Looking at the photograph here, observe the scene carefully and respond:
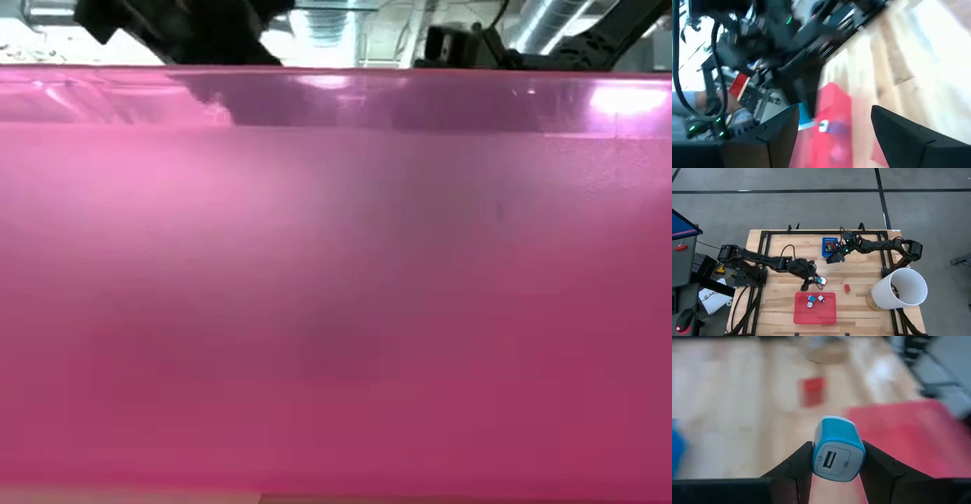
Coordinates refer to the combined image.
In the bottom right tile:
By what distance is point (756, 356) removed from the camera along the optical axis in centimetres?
41.6

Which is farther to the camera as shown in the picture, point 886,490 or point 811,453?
point 811,453

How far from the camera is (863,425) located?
0.284 meters

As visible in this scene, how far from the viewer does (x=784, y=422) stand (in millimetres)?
302

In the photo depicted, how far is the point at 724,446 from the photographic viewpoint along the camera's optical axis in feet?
0.869

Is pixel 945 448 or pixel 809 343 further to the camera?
pixel 809 343

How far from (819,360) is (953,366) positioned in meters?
1.768

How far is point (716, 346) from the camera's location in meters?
0.430

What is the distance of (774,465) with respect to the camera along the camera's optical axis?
0.827ft

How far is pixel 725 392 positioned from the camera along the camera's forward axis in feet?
1.098

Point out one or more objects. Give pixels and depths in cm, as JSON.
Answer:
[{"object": "small blue-and-white USB charger cube", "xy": [837, 452], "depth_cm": 8.2}]

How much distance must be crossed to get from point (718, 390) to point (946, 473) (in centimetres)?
48.5

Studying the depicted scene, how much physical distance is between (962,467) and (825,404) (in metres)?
0.267

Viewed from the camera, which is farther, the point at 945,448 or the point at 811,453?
the point at 945,448

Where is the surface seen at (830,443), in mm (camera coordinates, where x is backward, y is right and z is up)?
(-79, 4, -11)

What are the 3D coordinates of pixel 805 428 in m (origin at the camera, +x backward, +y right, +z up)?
(-0.298, -0.034, -0.013)

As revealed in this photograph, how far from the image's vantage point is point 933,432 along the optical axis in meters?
0.289

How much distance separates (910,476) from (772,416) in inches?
11.19
